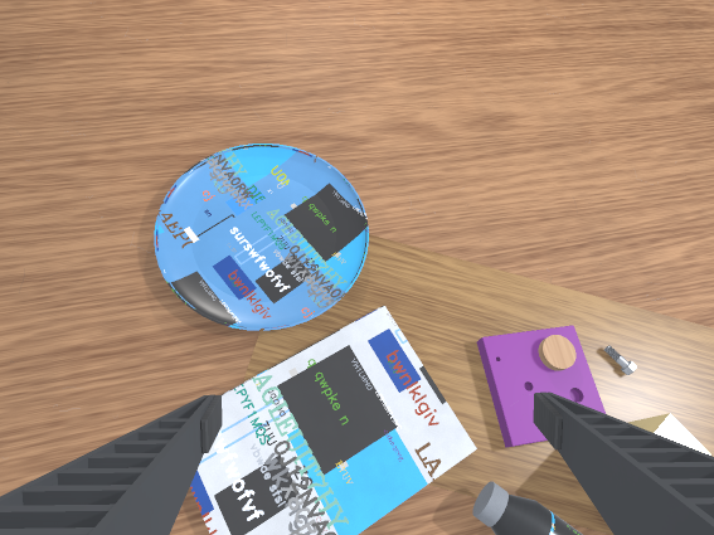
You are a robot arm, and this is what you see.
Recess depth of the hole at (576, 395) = 0.7 cm
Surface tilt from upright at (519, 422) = 90°
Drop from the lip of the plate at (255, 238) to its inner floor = 1.4 cm
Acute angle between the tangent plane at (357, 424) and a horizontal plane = 0°
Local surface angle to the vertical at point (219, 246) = 90°
